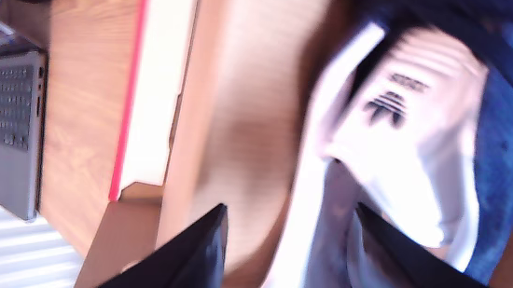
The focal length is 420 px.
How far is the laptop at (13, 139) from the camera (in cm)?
62.9
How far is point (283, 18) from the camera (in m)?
0.15
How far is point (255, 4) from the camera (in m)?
0.14
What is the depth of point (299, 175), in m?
0.15
